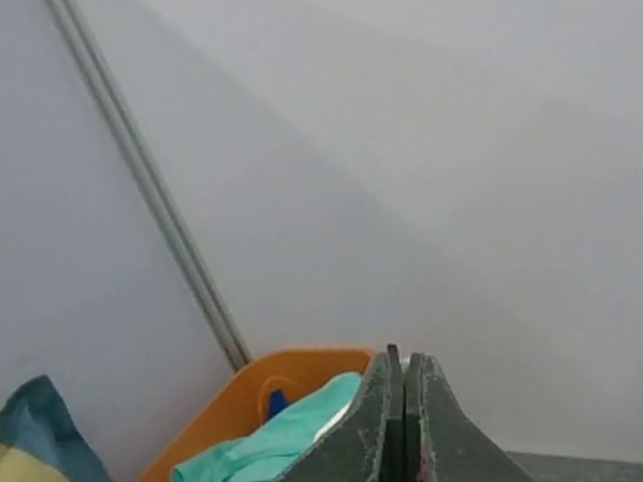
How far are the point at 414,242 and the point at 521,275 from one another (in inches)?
5.88

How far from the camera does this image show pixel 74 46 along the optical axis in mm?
1076

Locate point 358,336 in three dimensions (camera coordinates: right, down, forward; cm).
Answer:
(5.9, 14.7, 108.3)

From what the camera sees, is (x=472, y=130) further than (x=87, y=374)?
No

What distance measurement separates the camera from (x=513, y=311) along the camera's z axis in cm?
89.9

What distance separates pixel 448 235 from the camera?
0.898 m

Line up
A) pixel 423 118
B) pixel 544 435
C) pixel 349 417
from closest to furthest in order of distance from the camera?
1. pixel 349 417
2. pixel 423 118
3. pixel 544 435

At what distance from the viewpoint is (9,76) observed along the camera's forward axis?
1002 millimetres

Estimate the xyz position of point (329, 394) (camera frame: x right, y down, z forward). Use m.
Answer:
(0.014, 0.231, 1.062)

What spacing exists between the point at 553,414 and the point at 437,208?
1.111ft

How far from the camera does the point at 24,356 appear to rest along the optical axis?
97.8cm

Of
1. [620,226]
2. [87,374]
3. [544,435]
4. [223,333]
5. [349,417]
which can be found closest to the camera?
[349,417]

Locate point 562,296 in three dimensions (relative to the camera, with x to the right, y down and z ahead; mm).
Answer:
(300, 69, 847)

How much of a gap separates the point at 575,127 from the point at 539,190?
0.090 m

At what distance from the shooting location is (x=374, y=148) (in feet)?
2.940

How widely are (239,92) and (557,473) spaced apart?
674 millimetres

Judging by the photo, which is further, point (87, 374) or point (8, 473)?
point (87, 374)

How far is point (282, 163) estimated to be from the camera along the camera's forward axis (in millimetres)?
993

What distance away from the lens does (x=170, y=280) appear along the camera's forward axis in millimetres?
1172

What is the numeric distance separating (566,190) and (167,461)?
26.92 inches

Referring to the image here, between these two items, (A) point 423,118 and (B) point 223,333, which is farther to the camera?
(B) point 223,333

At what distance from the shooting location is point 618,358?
84.4 centimetres

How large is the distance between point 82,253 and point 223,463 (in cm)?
36.7
